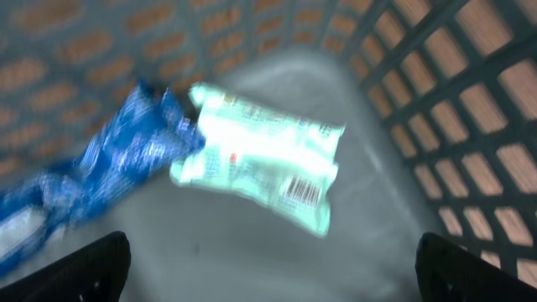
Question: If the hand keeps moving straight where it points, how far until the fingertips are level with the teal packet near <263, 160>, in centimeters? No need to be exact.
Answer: Looks like 11 cm.

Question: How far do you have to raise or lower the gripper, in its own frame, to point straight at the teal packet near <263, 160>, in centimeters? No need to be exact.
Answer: Shift 2 cm down.

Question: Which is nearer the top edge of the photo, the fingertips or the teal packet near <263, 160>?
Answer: The teal packet near <263, 160> is nearer the top of the photo than the fingertips.

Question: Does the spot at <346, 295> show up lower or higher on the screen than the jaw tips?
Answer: In the picture, the spot at <346, 295> appears lower than the jaw tips.

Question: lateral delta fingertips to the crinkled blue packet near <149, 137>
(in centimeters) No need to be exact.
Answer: Approximately 8 cm left.

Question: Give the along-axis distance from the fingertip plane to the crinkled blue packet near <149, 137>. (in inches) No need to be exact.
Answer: 4 in ahead.

